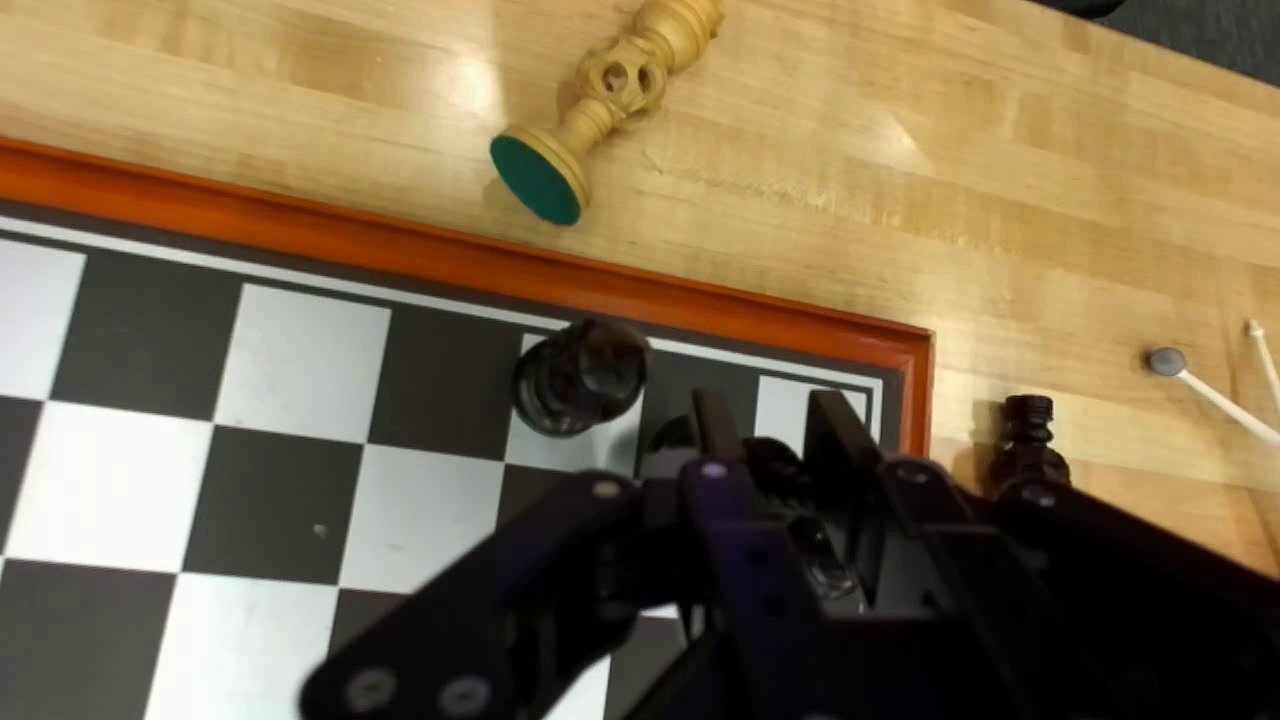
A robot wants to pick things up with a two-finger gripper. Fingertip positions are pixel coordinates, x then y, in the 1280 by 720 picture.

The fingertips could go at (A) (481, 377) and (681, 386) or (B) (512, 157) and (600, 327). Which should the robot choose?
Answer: A

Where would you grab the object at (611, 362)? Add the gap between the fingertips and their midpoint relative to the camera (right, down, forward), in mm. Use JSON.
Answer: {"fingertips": [[534, 294], [636, 459]], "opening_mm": 48, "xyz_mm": [-14, 4, 182]}

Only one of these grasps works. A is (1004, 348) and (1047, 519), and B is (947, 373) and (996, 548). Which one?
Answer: A

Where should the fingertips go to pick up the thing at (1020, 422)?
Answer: [[965, 427], [1060, 443]]

